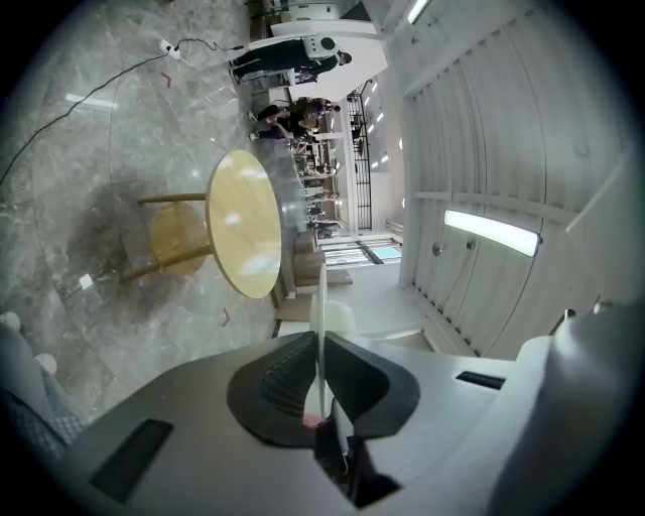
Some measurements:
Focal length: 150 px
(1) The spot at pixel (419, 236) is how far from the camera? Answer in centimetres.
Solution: 252.8 centimetres
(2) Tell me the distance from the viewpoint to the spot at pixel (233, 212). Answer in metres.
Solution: 0.401 metres
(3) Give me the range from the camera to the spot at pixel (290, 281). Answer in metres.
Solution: 2.955 metres
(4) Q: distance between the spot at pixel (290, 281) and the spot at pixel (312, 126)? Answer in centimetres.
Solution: 279.5 centimetres
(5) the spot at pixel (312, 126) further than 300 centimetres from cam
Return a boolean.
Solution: false
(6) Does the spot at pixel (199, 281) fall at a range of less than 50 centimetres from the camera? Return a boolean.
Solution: false
